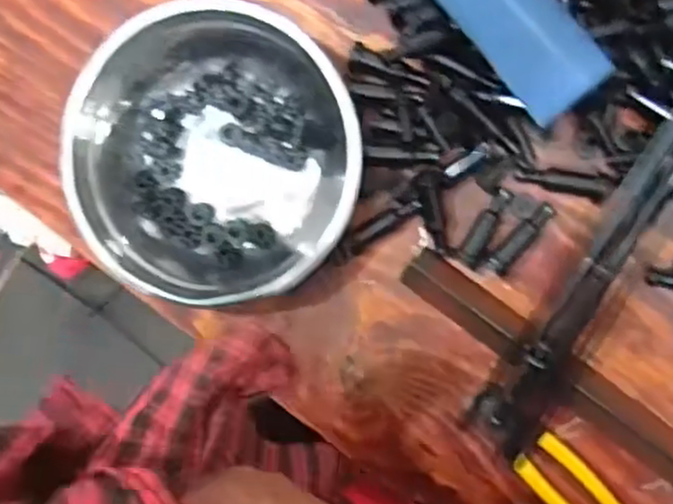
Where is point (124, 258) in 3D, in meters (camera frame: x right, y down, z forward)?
(-0.165, 0.005, 0.568)

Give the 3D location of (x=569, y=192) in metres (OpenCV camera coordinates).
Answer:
(0.178, -0.046, 0.530)

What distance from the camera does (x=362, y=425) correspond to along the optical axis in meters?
0.579

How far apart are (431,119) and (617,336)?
8.58 inches

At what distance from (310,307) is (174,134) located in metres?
0.181

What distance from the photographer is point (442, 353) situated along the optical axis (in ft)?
1.829

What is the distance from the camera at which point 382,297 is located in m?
0.569

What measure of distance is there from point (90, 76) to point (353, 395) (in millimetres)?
321

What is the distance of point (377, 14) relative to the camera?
54.9 centimetres

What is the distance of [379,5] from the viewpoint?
21.52 inches

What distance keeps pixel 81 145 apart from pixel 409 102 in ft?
0.832

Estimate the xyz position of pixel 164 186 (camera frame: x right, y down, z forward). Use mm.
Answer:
(-141, -54, 597)

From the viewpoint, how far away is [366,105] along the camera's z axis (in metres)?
0.561

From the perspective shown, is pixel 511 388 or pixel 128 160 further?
pixel 128 160

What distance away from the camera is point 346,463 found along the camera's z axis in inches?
23.04

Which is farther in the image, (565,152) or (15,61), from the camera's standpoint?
(15,61)

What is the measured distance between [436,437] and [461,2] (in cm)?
33.0

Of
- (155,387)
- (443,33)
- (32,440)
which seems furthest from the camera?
(443,33)

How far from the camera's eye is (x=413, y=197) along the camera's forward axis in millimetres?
551

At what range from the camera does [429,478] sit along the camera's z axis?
22.34 inches

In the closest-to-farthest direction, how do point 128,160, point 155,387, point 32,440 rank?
point 32,440
point 155,387
point 128,160

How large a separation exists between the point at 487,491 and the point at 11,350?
1175mm

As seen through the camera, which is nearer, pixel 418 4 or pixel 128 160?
pixel 418 4
